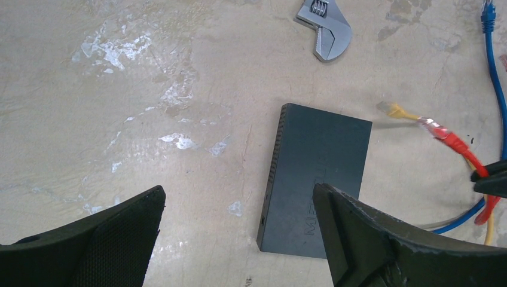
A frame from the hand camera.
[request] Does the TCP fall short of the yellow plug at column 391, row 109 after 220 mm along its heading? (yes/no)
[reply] No.
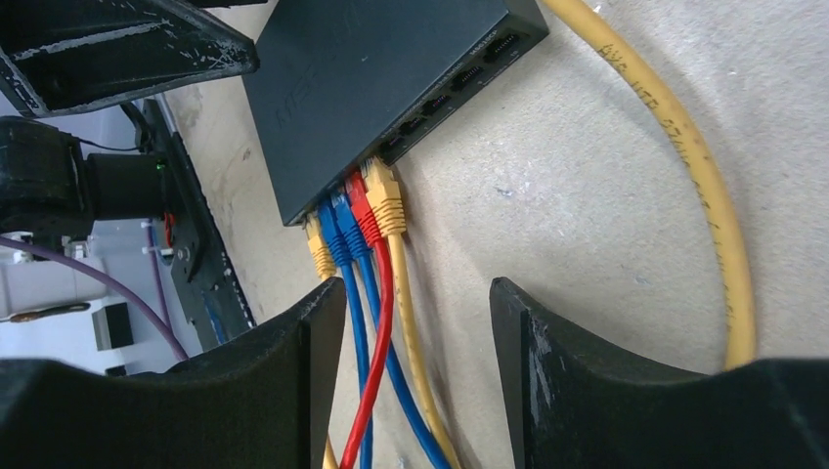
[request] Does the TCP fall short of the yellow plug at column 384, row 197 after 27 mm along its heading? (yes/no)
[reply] Yes.
